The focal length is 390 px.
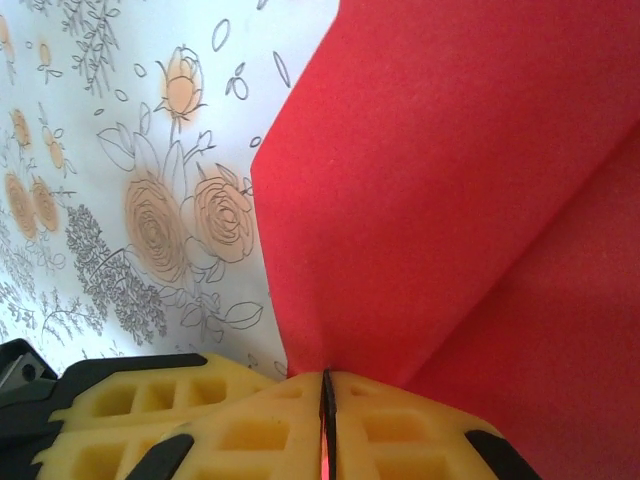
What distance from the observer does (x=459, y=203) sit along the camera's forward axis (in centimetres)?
6.2

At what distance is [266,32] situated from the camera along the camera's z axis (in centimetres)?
8.8

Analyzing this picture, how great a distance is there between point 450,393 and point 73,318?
0.752 ft

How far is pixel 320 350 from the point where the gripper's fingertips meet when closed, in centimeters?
0.9

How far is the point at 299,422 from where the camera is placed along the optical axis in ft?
0.219

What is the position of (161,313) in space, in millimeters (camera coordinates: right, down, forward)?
(-65, 30, 157)

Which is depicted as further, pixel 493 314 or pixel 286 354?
pixel 286 354

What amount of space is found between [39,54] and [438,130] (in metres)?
0.177

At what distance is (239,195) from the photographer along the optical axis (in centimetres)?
10.8

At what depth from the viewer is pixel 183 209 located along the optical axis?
12.7 centimetres

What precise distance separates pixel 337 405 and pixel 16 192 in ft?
0.811

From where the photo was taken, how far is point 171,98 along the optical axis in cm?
11.5

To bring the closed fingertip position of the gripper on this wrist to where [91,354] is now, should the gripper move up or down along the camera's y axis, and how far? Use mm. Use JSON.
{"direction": "down", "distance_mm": 31}

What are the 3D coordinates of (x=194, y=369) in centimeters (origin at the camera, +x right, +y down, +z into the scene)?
(-3.8, 3.8, 11.4)

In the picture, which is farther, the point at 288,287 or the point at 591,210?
the point at 288,287

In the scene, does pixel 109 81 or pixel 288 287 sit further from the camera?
pixel 109 81

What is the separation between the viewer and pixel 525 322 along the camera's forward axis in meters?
0.064

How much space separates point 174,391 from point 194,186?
6.0cm

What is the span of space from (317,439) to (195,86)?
9.3 cm

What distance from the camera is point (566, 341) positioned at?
0.200 ft

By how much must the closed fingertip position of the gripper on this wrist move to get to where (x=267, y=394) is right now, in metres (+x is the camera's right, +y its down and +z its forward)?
(-0.012, -0.005, -0.016)

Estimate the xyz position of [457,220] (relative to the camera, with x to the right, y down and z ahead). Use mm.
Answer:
(22, -3, 64)

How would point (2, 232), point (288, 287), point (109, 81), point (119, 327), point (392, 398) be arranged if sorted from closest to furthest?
point (392, 398), point (288, 287), point (109, 81), point (119, 327), point (2, 232)

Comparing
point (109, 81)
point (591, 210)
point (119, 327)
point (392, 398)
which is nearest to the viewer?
point (591, 210)

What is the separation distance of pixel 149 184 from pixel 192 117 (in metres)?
0.037

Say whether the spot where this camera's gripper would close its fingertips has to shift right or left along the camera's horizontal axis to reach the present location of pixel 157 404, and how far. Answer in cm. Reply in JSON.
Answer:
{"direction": "left", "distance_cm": 4.7}

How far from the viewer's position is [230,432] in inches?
2.62
